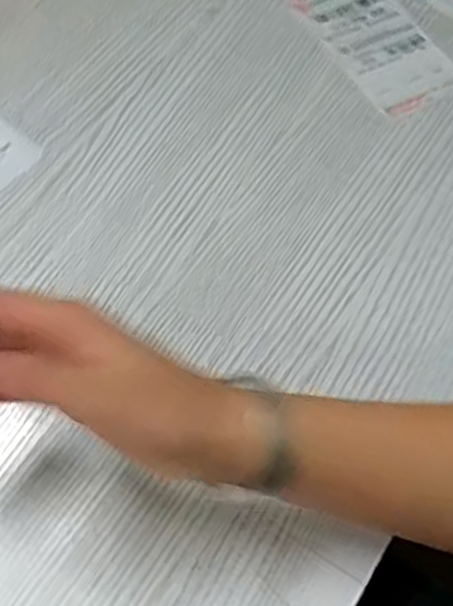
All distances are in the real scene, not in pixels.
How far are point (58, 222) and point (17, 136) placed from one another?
0.248 feet

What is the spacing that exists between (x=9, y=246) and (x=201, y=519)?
211mm

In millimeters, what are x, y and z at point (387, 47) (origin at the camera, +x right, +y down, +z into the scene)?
(117, -188, 605)

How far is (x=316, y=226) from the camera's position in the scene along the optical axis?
0.516m

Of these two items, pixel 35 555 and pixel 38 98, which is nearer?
pixel 35 555

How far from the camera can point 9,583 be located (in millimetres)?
372

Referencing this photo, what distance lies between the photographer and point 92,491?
40.1 cm

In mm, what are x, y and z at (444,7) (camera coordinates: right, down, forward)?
(163, -223, 632)

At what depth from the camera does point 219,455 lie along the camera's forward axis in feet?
1.026

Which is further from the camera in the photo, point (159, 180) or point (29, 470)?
point (159, 180)

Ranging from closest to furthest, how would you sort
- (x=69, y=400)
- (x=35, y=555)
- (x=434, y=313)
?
(x=69, y=400)
(x=35, y=555)
(x=434, y=313)

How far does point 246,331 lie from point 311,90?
0.677 ft

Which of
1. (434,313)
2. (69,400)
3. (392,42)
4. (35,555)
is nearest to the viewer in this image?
(69,400)

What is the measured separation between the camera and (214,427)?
308mm

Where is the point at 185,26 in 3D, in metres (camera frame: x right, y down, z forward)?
(-0.033, -0.204, 0.587)

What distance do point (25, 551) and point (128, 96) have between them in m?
0.323

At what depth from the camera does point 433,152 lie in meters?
0.552

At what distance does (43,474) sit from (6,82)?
0.289 metres

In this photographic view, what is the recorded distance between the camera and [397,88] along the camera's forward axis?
1.930 feet

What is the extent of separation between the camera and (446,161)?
0.550 m

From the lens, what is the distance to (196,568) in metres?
0.394

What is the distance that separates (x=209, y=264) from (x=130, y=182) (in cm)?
8.0

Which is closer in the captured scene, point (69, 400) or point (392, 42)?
point (69, 400)
